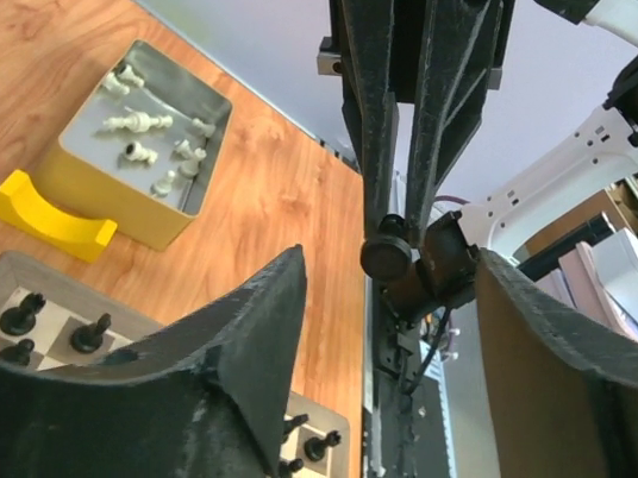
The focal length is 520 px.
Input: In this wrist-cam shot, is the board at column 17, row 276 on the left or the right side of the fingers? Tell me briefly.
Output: Confirmed: left.
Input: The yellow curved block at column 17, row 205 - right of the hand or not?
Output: no
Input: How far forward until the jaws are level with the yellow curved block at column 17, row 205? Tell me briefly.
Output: Approximately 13.2 centimetres.
